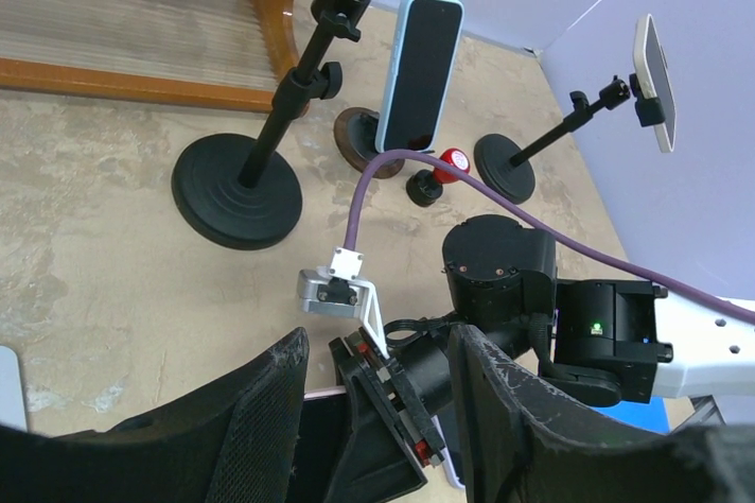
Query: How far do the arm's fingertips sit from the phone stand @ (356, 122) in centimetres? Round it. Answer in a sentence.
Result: Distance from the claw tips to the phone stand @ (356, 122) is estimated at 42 cm.
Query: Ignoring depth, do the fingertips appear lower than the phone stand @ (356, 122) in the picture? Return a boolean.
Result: True.
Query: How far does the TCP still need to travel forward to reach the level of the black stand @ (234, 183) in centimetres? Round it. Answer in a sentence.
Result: The axial distance from the jaws to the black stand @ (234, 183) is 23 cm.
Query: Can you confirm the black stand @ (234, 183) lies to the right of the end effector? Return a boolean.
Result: false
